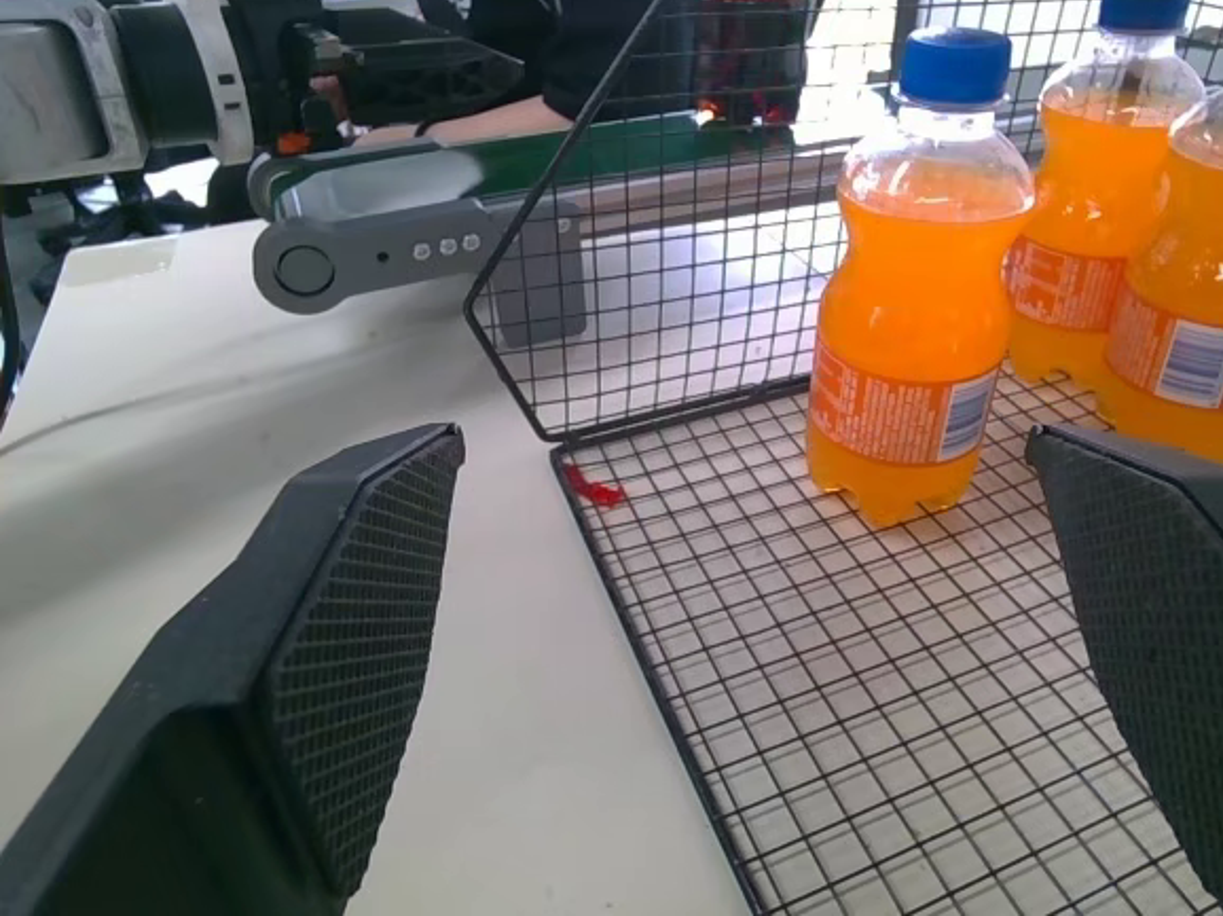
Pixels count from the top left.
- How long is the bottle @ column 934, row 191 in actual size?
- I'd guess 162 mm.
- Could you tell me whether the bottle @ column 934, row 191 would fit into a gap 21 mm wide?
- No
